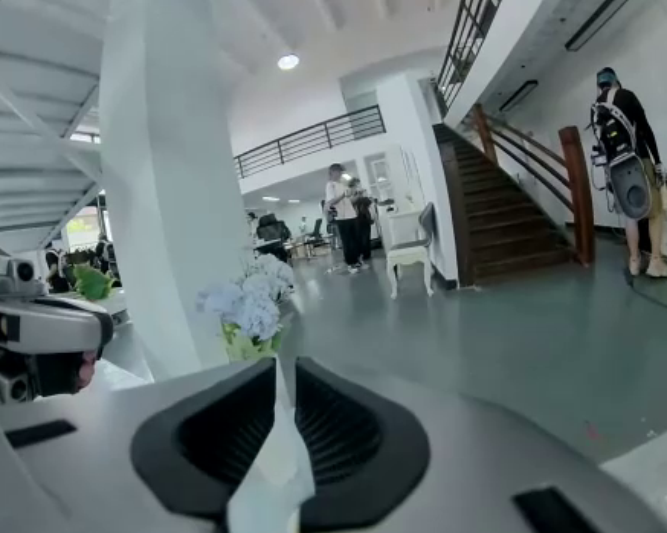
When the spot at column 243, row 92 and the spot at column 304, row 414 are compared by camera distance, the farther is the spot at column 243, row 92.
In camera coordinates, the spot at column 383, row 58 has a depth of 13.2 ft.
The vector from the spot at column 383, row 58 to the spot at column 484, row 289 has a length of 16.9 ft.
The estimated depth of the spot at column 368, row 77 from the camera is 14.1 ft.
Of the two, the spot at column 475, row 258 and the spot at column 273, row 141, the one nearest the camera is the spot at column 475, row 258.
